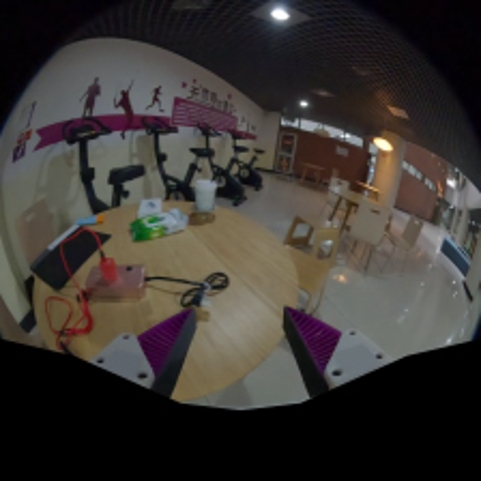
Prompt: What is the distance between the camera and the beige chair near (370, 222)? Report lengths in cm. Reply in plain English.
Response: Depth: 156.2 centimeters.

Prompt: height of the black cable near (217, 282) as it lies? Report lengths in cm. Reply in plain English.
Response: It's 4.1 centimeters tall.

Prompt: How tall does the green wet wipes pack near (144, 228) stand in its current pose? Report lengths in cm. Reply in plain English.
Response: Its top is 3.9 centimeters up.

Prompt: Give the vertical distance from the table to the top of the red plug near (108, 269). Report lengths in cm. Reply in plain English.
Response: Its top is 8.1 centimeters up.

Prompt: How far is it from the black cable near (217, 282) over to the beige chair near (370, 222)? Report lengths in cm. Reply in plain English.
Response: My estimate is 178.9 centimeters.

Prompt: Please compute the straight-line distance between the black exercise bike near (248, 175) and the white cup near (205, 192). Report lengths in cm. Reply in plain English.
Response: Roughly 400.7 centimeters.

